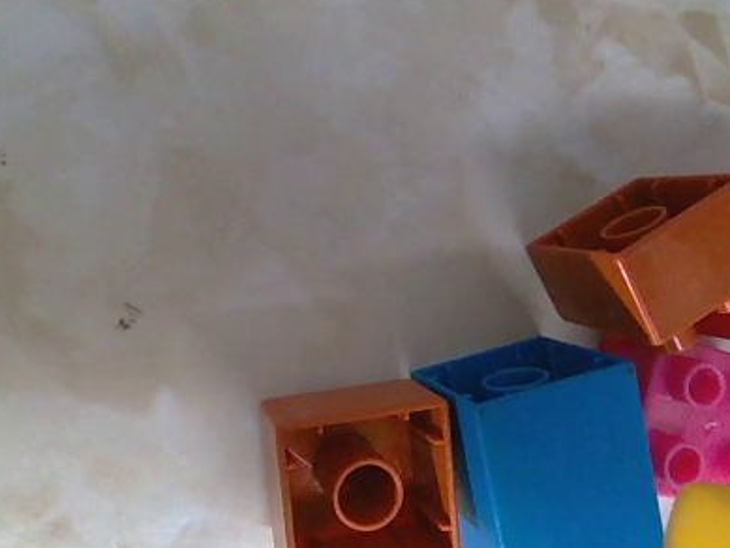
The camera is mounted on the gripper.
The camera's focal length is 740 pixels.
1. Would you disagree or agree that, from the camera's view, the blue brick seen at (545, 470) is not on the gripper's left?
agree
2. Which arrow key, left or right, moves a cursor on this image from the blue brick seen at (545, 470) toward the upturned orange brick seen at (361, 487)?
left
